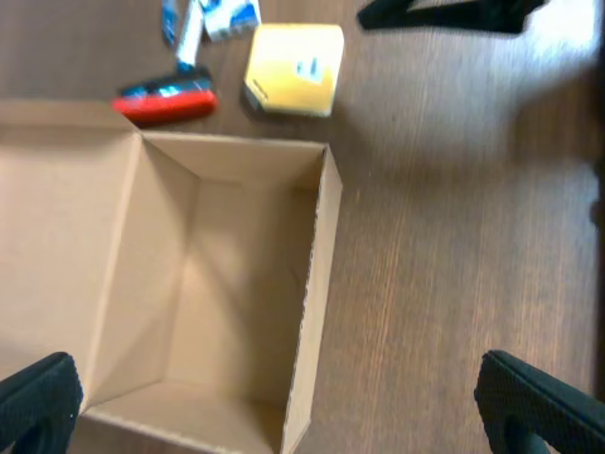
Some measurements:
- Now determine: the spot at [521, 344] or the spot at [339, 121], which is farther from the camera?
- The spot at [339, 121].
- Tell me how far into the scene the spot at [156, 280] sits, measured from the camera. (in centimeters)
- 32.1cm.
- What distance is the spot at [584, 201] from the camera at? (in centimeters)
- 31.7cm.
